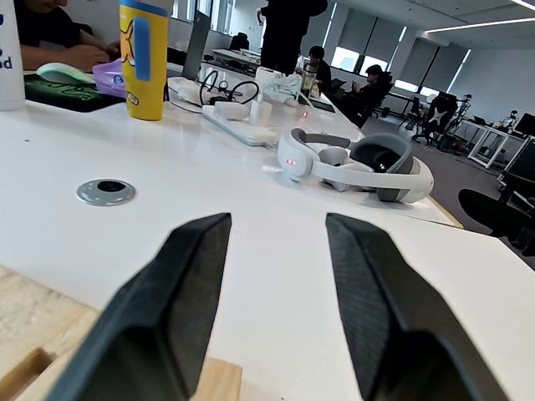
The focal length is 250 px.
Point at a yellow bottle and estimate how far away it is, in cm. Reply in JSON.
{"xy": [144, 21], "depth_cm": 44.6}
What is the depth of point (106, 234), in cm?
24.5
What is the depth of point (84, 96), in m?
0.575
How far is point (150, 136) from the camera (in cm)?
47.8
